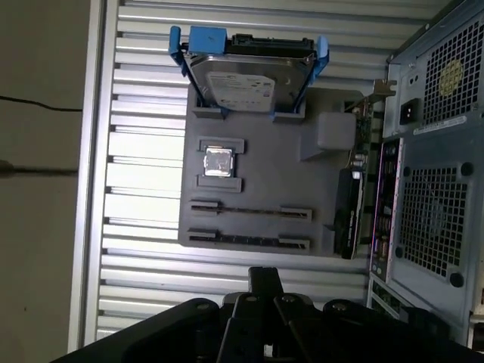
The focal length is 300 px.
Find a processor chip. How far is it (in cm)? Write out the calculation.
Position in the image: (219, 158)
Edge pixels: (203, 162), (233, 162)
Apparent span = 233 - 203 = 30 px
True span ≈ 3.5 cm
Distance from the camera = focal length · true span / apparent span = 300 · 3.5 / 30 = 35.0 cm
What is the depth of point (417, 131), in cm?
28.5
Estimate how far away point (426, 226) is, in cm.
26.1
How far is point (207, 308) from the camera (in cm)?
10.6
